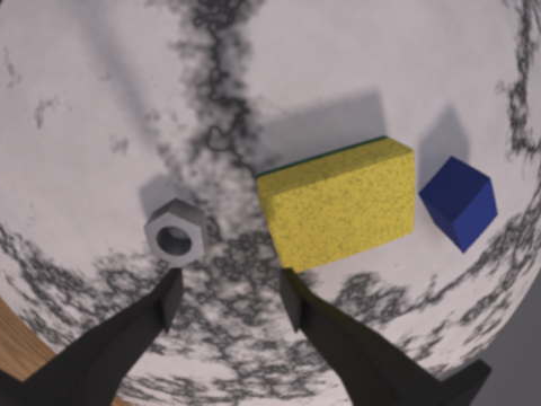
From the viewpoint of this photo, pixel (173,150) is 14cm away.
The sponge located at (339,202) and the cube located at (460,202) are 9cm apart.
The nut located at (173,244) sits 16cm from the camera.
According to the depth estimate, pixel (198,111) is 13cm from the camera.
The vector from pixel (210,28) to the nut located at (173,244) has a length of 14cm.
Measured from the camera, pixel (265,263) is 19cm away.
